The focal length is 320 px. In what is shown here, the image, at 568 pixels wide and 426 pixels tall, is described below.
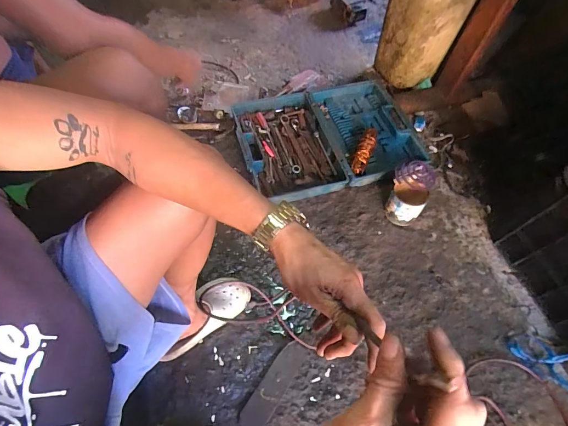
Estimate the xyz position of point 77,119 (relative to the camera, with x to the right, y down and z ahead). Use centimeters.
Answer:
(-20.6, -9.4, 31.5)

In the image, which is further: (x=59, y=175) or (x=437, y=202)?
(x=437, y=202)

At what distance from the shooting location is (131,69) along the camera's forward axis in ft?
1.870

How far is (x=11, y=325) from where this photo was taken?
0.288 meters

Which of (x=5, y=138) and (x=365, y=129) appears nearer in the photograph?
(x=5, y=138)

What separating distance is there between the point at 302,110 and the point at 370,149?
284mm

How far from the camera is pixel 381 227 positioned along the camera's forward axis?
3.253ft

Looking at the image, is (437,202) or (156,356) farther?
(437,202)

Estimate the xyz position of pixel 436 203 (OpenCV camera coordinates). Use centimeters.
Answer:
(48.9, -3.3, 105.1)

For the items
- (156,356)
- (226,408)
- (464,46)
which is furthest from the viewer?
(464,46)

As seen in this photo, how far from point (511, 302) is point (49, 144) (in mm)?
1077

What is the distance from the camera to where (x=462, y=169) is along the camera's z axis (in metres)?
1.112

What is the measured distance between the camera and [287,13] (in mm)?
1629

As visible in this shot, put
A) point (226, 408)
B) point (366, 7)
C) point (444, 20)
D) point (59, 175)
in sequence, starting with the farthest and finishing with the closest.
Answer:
point (366, 7), point (444, 20), point (59, 175), point (226, 408)

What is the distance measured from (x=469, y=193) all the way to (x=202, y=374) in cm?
96.0

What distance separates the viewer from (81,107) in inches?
13.01

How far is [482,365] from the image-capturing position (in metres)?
0.813

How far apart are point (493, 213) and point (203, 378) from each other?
0.951 metres

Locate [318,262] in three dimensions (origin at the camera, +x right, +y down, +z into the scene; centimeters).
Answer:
(3.3, 4.8, 32.1)

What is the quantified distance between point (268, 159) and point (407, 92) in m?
0.628

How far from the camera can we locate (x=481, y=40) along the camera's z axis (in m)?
1.029

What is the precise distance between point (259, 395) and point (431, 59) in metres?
1.236

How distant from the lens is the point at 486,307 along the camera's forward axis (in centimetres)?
90.3
